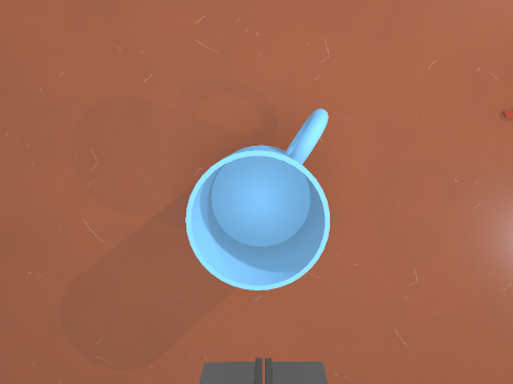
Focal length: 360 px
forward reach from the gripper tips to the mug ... 0.197 m.
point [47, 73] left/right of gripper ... Left.
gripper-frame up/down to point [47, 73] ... Up 0.104 m.
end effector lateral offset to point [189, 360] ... Left 0.067 m.
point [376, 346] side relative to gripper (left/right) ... Right.
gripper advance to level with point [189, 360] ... 0.198 m.
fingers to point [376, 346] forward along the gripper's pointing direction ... 0.197 m.
